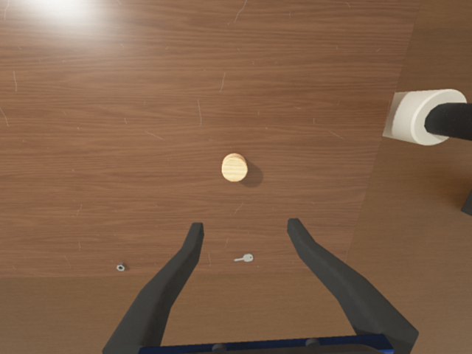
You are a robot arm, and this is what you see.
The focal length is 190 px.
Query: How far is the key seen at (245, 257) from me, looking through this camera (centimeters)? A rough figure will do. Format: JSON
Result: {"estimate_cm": 43}
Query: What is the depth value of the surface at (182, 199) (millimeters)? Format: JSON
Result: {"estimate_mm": 375}
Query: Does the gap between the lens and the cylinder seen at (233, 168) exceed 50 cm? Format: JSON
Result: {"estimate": false}
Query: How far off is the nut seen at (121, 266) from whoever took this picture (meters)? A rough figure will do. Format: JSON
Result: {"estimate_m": 0.44}
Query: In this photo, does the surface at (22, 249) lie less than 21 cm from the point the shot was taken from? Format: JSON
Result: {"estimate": false}
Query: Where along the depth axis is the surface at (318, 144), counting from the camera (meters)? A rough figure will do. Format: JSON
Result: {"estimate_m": 0.34}
